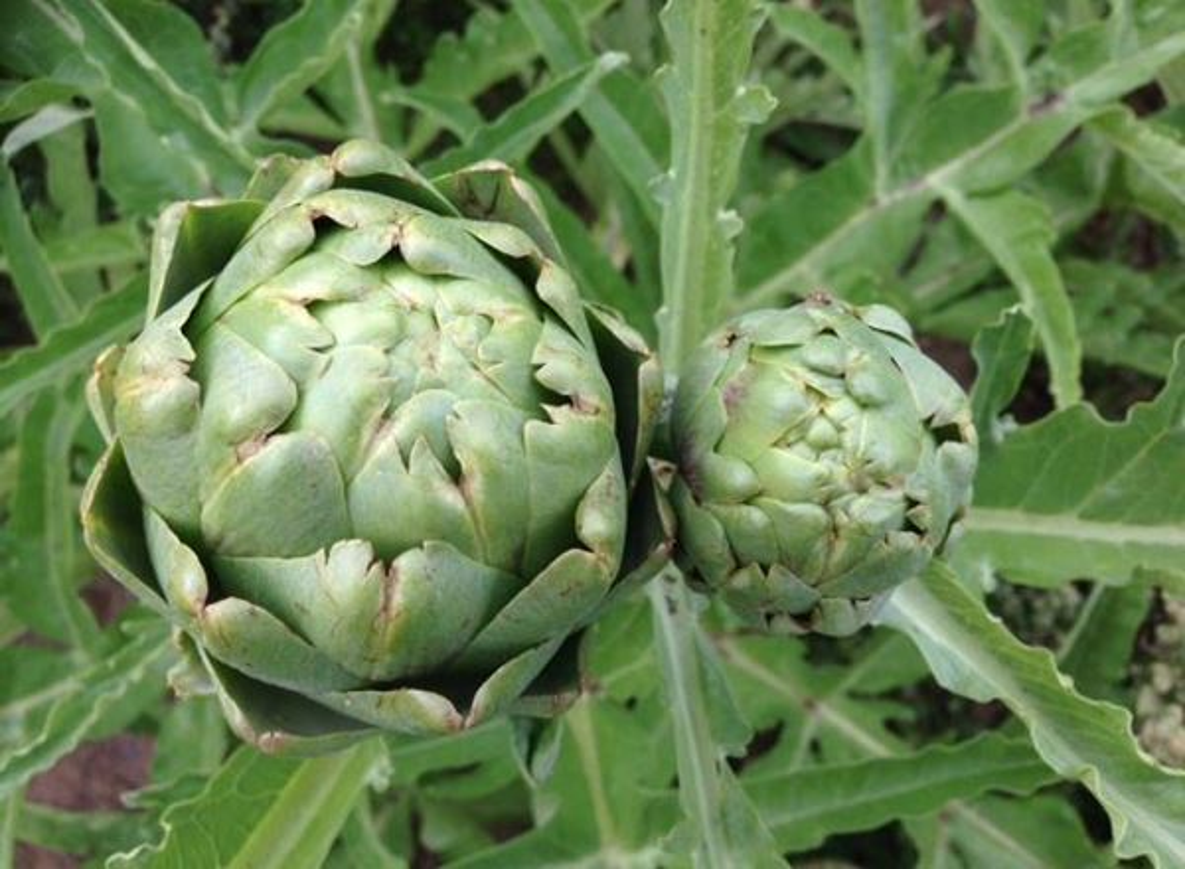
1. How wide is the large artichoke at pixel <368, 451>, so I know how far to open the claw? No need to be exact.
110 mm
